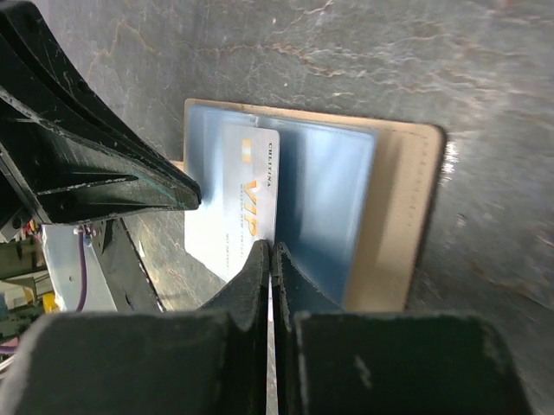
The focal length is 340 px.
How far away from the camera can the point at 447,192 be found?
4.18 inches

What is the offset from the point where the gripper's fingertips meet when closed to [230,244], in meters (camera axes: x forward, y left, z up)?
(0.037, 0.022, -0.002)

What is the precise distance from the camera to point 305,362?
0.107ft

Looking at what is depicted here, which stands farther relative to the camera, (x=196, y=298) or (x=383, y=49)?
(x=196, y=298)

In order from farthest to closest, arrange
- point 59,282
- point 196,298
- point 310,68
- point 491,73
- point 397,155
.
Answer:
point 59,282
point 196,298
point 310,68
point 397,155
point 491,73

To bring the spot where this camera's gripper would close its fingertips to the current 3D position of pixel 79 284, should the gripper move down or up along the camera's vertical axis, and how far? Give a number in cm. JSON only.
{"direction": "down", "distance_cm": 11.1}

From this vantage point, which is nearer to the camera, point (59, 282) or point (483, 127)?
point (483, 127)

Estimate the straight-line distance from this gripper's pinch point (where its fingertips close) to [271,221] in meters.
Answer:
0.012

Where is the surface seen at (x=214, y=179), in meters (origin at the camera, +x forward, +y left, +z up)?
(0.192, 0.035, 0.017)

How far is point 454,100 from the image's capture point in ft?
0.330

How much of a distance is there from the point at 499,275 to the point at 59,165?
0.648ft

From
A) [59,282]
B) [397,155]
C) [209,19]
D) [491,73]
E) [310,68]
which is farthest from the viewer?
[59,282]

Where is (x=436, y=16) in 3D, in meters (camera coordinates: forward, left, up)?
(0.101, -0.048, 0.058)

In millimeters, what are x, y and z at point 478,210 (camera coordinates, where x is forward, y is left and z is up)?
(100, -60, -1)

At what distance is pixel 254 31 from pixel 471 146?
11.4cm

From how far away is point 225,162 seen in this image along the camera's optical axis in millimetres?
179

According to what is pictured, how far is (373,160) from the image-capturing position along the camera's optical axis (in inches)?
4.74

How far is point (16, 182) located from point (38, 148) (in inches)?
0.79

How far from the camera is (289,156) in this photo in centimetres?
15.1

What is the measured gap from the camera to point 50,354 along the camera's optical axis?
0.031 meters

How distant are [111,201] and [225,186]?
6.7 cm

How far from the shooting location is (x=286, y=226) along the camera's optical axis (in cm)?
16.0

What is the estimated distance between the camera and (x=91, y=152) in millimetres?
167

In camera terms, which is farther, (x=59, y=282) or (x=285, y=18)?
(x=59, y=282)

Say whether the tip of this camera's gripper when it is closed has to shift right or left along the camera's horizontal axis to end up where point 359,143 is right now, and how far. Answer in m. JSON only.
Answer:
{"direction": "right", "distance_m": 0.032}

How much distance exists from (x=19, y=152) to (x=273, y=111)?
0.394ft

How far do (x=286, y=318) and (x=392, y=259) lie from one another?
0.067 m
